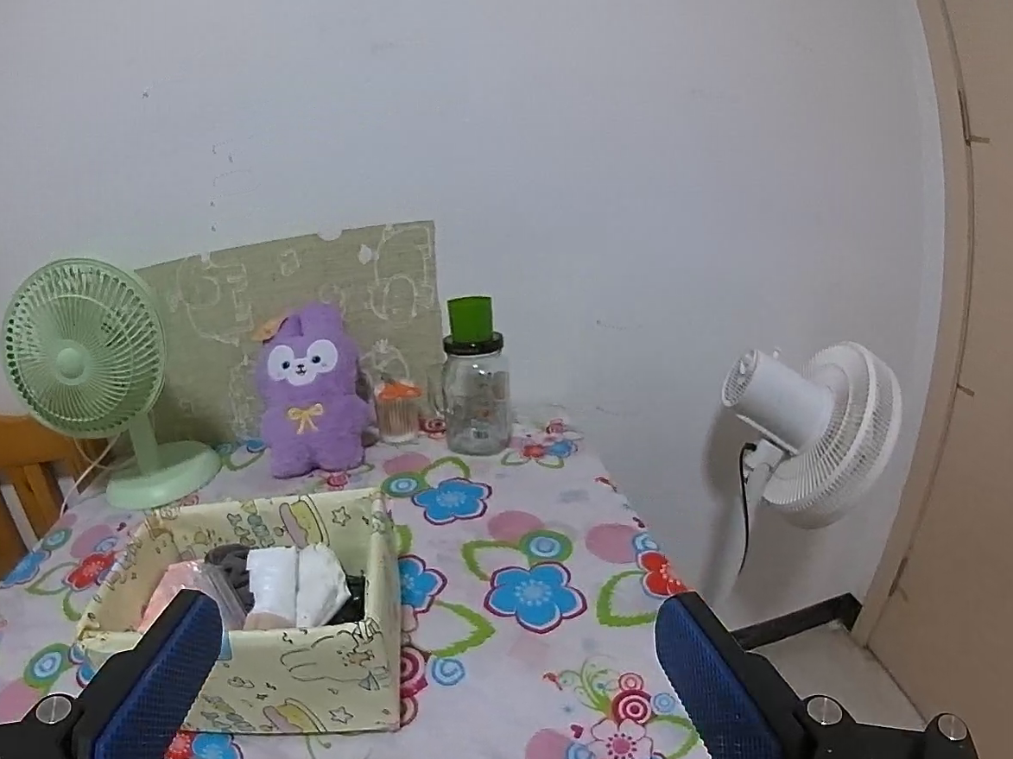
If the arm must stay on the far side of the purple plush toy from the white fan, which side of the purple plush toy should it be on, right or left?
=> Left
Suppose the white fan is centered in the frame; which way should the camera turn to center the purple plush toy instead, right or left?
=> Left
In normalised coordinates running from -1 at the right edge to +1 at the left edge, is the pale yellow cartoon-print fabric box at (285, 681)'s horizontal coordinate negative or positive?
=> Positive
